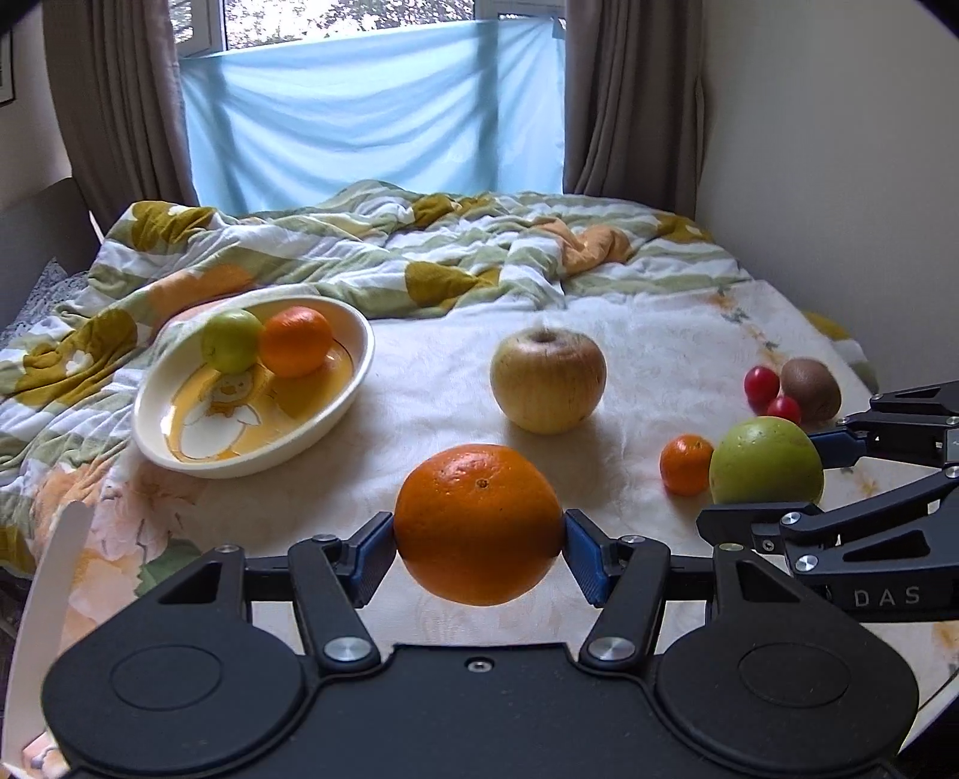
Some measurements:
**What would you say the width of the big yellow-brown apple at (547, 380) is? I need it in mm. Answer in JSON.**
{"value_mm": 68}

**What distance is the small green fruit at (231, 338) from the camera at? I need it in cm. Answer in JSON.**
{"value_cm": 29.4}

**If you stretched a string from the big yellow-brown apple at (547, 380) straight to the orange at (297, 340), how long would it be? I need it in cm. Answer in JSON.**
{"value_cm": 17.4}

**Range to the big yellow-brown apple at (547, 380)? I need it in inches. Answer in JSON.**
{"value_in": 9.6}

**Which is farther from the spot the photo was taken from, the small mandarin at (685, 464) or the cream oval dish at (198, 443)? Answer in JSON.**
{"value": "cream oval dish"}

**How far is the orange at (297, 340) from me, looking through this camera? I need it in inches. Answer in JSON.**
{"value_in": 11.4}

